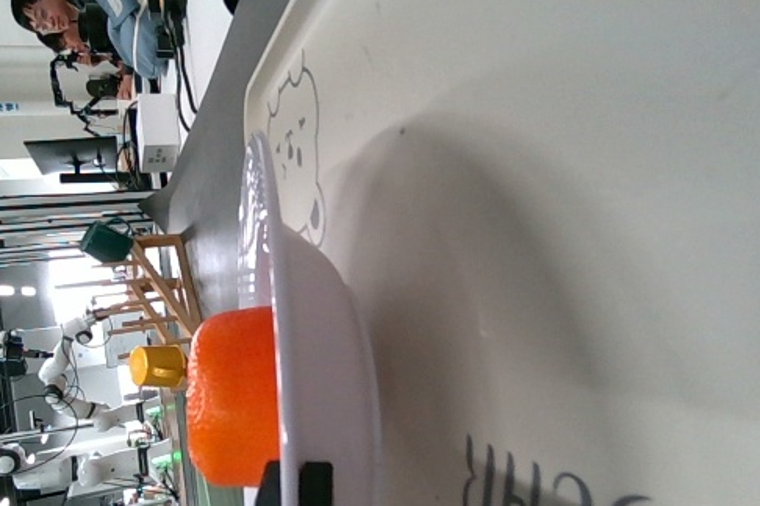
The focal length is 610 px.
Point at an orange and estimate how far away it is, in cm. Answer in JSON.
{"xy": [233, 430], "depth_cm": 19.4}
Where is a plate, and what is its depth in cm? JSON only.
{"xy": [327, 388], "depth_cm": 16.3}
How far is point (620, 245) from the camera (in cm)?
12.0
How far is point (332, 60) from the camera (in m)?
0.26
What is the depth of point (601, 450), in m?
0.13
